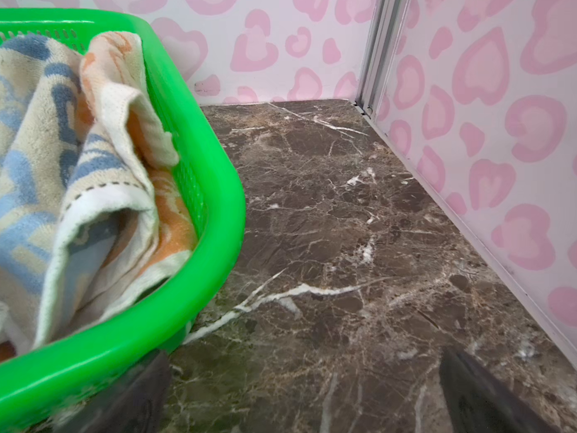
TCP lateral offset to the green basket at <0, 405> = 7.8 cm left.
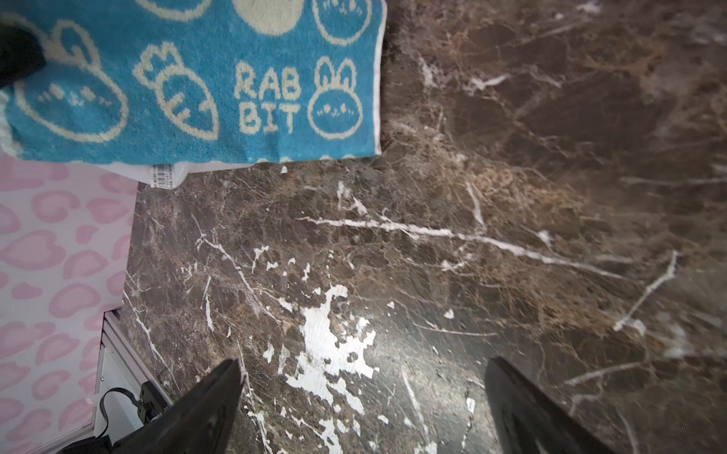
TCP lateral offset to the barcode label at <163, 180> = 17.2 cm left.
